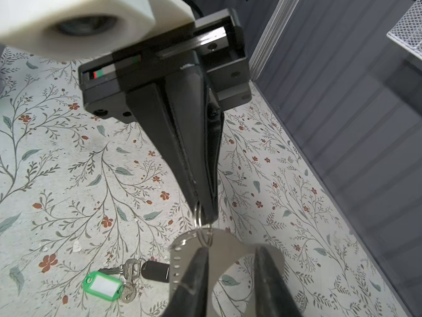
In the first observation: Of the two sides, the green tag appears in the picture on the left.
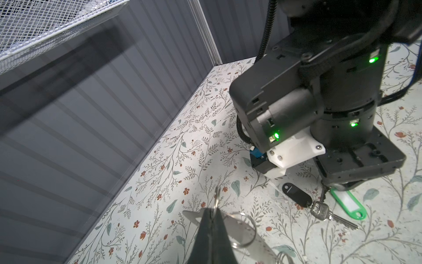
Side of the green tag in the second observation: right.
